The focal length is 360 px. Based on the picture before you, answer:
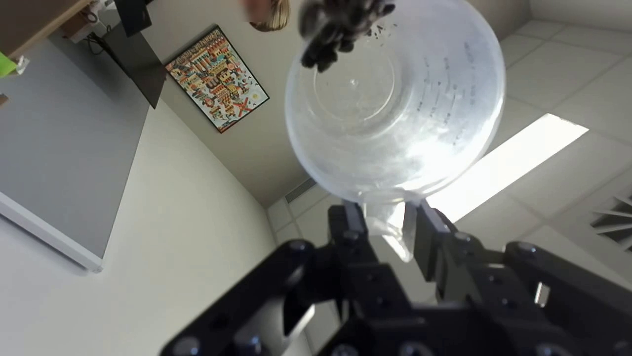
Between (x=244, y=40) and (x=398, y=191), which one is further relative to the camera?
(x=244, y=40)

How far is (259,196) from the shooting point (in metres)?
4.043

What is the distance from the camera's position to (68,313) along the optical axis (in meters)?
1.026

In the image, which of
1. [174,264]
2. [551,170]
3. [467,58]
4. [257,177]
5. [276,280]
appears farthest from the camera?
[257,177]

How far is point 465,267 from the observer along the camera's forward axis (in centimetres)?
10.2

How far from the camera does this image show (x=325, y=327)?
2839 millimetres

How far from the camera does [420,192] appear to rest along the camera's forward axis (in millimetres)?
152

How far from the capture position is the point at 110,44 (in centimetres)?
197.3

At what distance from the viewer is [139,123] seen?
7.249 feet

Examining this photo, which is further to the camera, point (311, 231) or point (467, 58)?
point (311, 231)

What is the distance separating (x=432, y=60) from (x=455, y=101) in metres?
0.020

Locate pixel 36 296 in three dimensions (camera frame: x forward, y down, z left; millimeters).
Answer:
(964, 316, 741)

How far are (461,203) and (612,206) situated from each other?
3.020ft

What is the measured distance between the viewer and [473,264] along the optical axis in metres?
0.104

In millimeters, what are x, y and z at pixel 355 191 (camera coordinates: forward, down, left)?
(156, 6, -17)

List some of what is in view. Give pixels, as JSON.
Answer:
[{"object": "clear jug", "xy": [390, 133]}]

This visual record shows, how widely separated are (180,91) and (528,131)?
2.947m

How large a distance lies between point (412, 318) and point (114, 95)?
2.427 m
